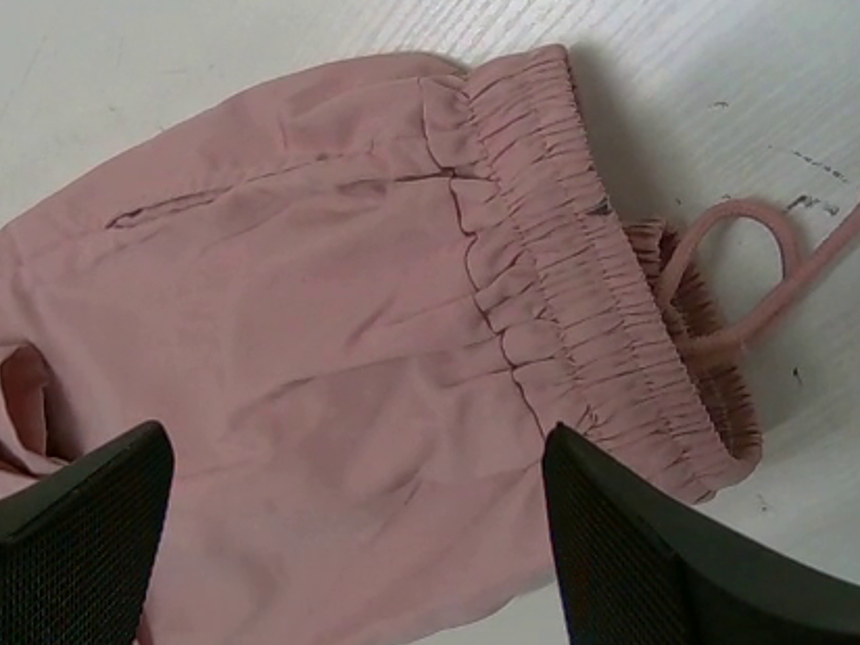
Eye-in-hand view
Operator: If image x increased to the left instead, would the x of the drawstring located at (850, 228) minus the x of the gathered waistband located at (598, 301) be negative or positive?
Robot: Negative.
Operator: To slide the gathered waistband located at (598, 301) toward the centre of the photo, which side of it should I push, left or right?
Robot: Right.
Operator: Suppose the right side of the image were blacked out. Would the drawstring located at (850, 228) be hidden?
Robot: Yes.
